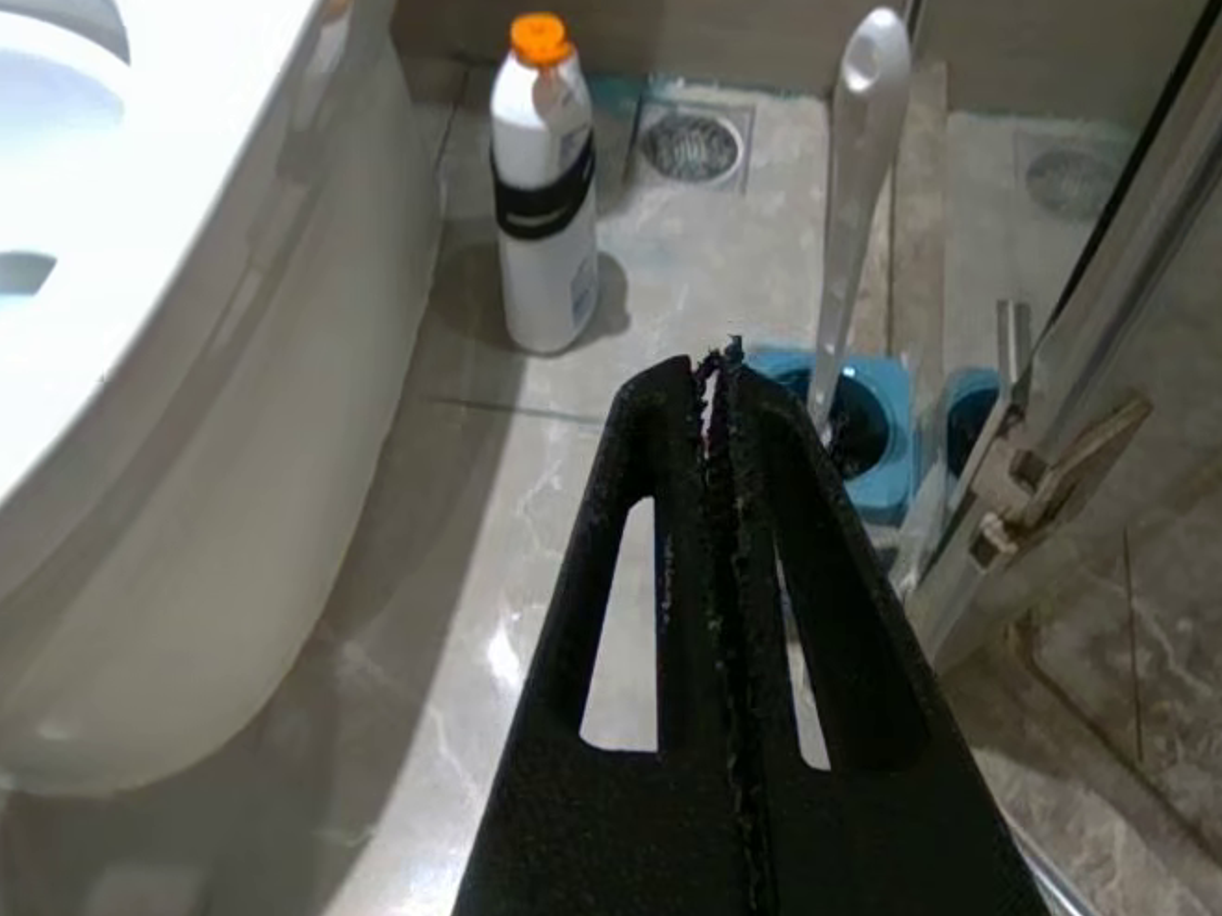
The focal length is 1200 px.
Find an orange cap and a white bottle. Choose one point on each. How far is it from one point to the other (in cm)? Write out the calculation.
Orange cap: pixel (542, 41), depth ≈ 68.3 cm
White bottle: pixel (542, 115), depth ≈ 71.0 cm
Offset in the image plane ≈ 3.5 cm
Depth offset = 71.0 - 68.3 = 2.7 cm
Total distance = √(offset in the image plane² + depth offset²) = √(3.5² + 2.7²) = 4.4 cm
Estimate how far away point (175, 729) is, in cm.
70.8
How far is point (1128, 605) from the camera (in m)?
0.760
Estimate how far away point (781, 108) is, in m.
1.030
